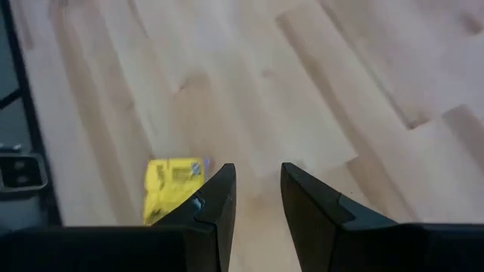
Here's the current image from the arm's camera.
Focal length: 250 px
Straight-line range from the fingertips to the yellow packet at <175, 174>: 15.7 cm.
